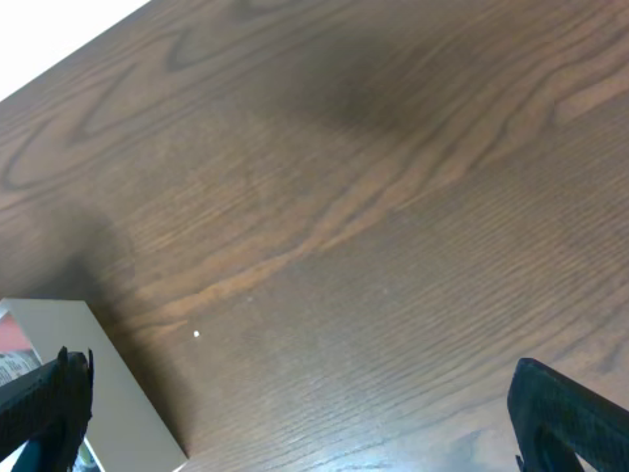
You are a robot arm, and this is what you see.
| which nearer the point at (x=143, y=53) or the point at (x=364, y=278) | point at (x=364, y=278) |
| sensor-to-point at (x=32, y=336) distance (centimeters) | 33.0 |
| the point at (x=74, y=290) distance to camera (centimeters) | 42.9 |
| the point at (x=150, y=386) to the point at (x=143, y=53) straight line (centimeters) | 35.3 |
| Euclidean distance the point at (x=74, y=290) to the point at (x=430, y=96) (centimeters) | 39.9 |
| estimated 3D distance, the point at (x=573, y=173) to the point at (x=364, y=278) (centimeters) | 18.6 |
| the point at (x=150, y=386) range from camera (centimeters) | 39.3 |
| the point at (x=430, y=96) z distance from camera (centimeters) | 38.2 |
